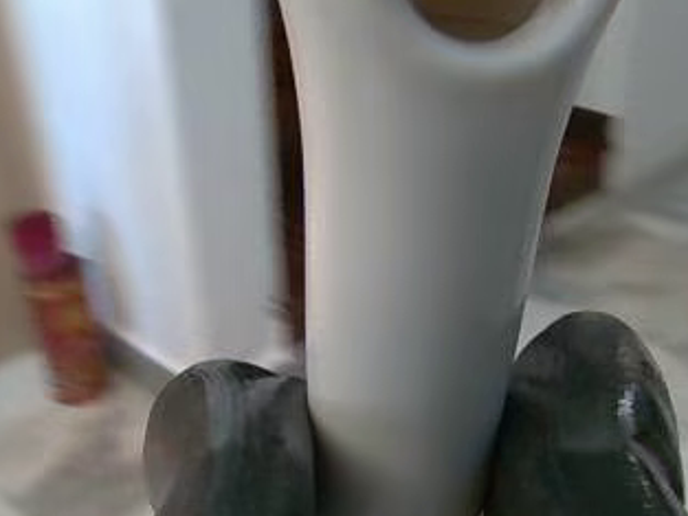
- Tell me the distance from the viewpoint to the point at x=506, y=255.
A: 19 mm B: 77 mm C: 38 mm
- B
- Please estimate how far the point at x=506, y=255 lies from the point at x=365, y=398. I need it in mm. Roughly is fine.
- 19 mm.
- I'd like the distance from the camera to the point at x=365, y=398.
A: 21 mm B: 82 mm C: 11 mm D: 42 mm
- B
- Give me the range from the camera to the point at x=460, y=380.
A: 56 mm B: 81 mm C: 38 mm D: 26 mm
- B
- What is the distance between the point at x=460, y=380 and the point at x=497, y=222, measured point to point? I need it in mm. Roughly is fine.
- 16 mm.
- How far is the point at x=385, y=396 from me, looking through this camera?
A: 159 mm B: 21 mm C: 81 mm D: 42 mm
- C
